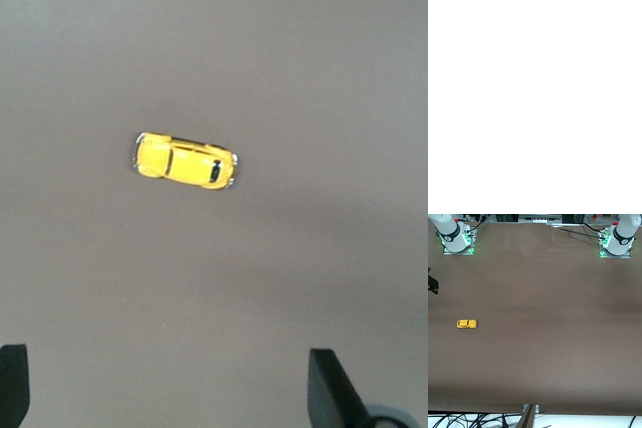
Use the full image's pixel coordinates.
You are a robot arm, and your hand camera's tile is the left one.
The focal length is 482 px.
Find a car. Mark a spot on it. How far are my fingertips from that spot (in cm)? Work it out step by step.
Where the fingertips would meet: pixel (172, 358), depth ≈ 16.4 cm
Car: pixel (186, 163), depth ≈ 50.7 cm
Forward = object depth − fingertip depth = 50.7 − 16.4 = 34.3 cm
Right of the fingertips ≈ -0.7 cm
Down from the fingertips ≈ -8.2 cm
Total distance = √(forward² + right² + down²) = √(34.3² + (-0.7)² + (-8.2)²) = 35.3 cm
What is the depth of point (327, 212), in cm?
55.0
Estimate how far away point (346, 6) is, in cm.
49.9
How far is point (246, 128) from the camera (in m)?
0.53
